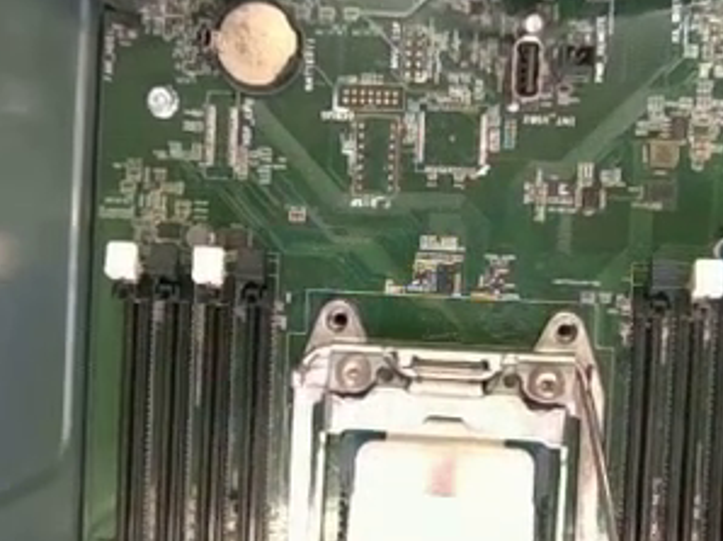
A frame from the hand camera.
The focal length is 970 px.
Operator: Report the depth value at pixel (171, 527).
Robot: It's about 23.9 centimetres away.
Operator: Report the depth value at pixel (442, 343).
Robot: It's about 23.5 centimetres away.
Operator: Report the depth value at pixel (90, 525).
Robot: It's about 24.3 centimetres away.
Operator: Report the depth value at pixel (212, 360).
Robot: It's about 23.7 centimetres away.
